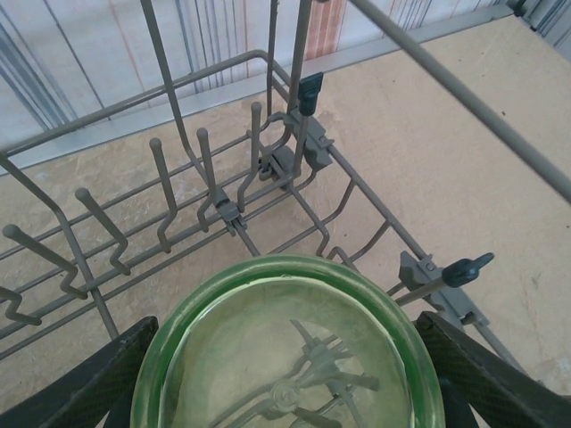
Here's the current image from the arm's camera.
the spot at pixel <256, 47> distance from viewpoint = 33.4 centimeters.
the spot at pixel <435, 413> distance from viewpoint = 7.4 centimeters.
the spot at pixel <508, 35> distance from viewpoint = 38.8 centimeters.
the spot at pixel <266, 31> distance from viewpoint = 32.5 centimeters.
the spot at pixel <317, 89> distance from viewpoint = 16.2 centimeters.
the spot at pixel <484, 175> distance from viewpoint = 29.7 centimeters.
